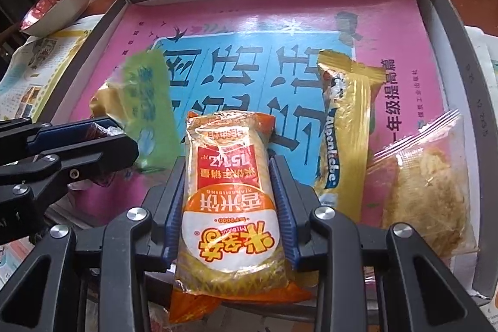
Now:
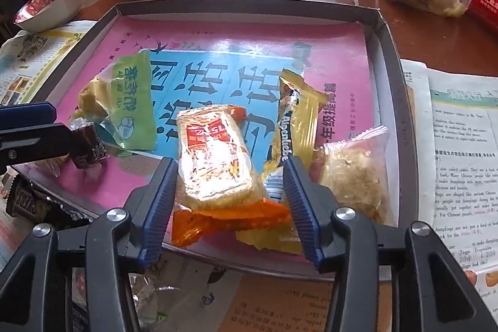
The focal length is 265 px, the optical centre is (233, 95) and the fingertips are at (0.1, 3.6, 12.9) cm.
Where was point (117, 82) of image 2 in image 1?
[130, 87]
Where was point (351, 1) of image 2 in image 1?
out of view
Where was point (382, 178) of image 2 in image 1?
[465, 190]
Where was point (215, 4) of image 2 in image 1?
out of view
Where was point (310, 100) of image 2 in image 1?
[359, 88]
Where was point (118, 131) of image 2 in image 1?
[138, 144]
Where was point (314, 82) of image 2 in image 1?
[368, 59]
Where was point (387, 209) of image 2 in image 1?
[467, 227]
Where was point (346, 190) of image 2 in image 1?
[427, 218]
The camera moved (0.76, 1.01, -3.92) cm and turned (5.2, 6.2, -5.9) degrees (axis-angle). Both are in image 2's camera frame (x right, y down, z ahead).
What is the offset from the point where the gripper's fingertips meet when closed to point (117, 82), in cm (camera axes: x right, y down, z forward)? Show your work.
In image 1: (130, 87)
Lens distortion: too large to triangulate
Depth ≈ 20.3 cm
Right of the camera ≈ -9.5 cm
Down from the camera ≈ -1.0 cm
From the fingertips = (right, down, depth) - fingertips = (-9.5, -1.0, 20.3) - (0.1, 3.6, 12.9) = (-9.6, -4.6, 7.4) cm
Would closing now pinch that exact spot? no
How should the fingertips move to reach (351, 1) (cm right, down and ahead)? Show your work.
In image 1: out of view, so can't triangulate
Depth ≈ 24.8 cm
Right of the camera ≈ 12.5 cm
Down from the camera ≈ -9.9 cm
From the fingertips = (right, down, depth) - fingertips = (12.5, -9.9, 24.8) - (0.1, 3.6, 12.9) = (12.4, -13.5, 11.9) cm
Would closing now pinch that exact spot? no
